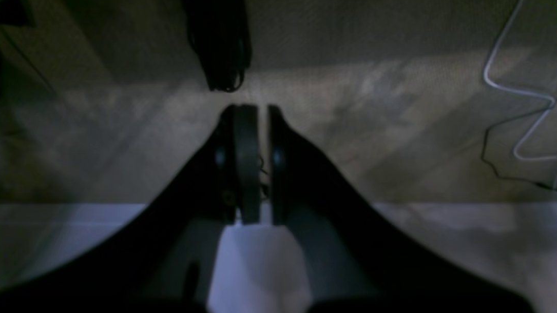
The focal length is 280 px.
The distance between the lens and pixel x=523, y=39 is 24.6 inches.
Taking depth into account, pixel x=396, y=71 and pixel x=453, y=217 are 27.9 inches apart.
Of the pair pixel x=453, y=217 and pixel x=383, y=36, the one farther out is pixel x=453, y=217.
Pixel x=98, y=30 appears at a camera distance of 22.8 inches.
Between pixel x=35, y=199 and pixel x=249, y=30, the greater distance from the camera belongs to pixel x=35, y=199.
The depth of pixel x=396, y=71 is 27.3 inches.
